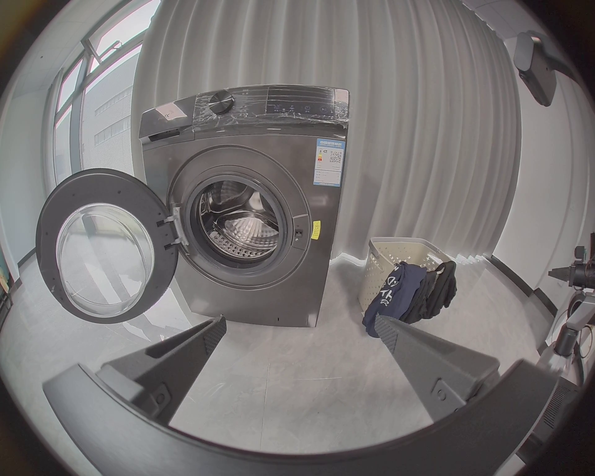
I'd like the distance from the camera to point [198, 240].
Approx. 0.487 m
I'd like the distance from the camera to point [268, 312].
Approx. 0.602 m
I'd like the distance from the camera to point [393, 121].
Approx. 0.702 m
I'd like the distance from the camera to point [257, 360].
Approx. 0.516 m
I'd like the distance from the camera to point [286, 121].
Approx. 0.313 m
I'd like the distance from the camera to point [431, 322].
Approx. 0.645 m
